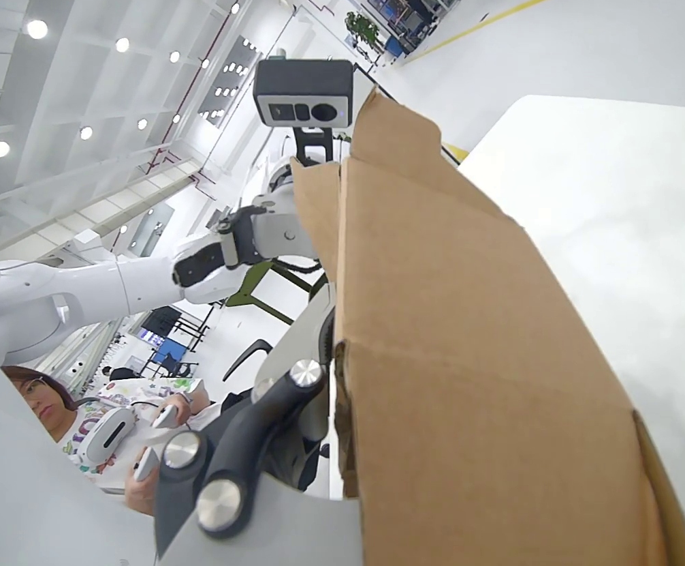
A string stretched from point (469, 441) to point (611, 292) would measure 11.1 inches.
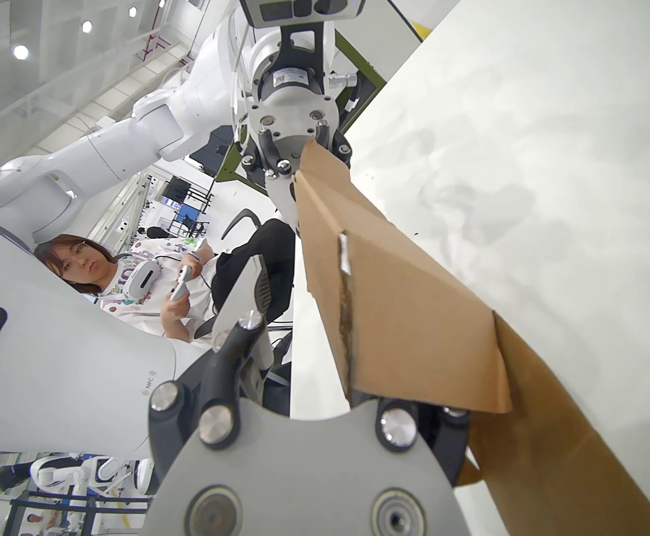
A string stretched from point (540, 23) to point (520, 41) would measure 1.1 inches.
